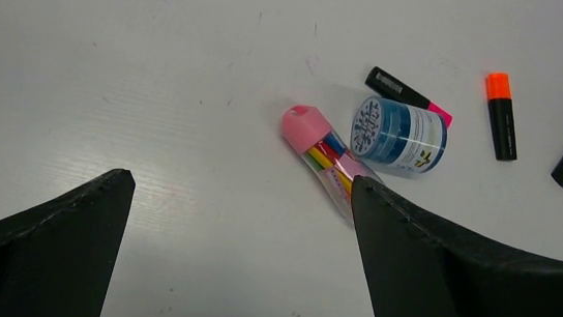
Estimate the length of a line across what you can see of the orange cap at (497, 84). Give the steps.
True size: about 3.1 cm
Edges: (497, 72), (499, 97)
Apparent size = sqrt((499 - 497)^2 + (97 - 72)^2) = 25 px
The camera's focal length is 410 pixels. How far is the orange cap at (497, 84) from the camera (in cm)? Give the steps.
Depth = focal length * true size / apparent size = 410 * 3.1 / 25 = 50.8 cm
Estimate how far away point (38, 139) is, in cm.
35.7
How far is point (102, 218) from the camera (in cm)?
12.3
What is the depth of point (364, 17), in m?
0.472
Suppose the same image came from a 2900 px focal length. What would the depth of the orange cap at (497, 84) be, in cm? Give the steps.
Depth = focal length * true size / apparent size = 2900 * 3.1 / 25 = 359.6 cm
